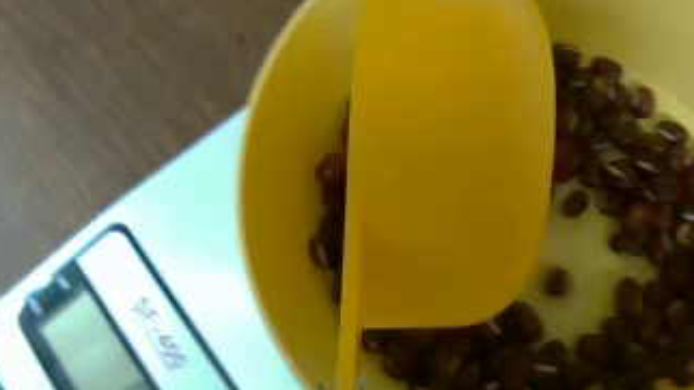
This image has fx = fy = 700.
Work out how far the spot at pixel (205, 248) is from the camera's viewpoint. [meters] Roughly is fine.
roughly 0.19 m
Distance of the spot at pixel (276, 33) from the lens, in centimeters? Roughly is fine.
roughly 24 cm
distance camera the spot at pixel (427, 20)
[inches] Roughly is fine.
roughly 4 in
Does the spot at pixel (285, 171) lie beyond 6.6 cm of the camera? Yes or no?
yes
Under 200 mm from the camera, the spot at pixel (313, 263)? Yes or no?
yes
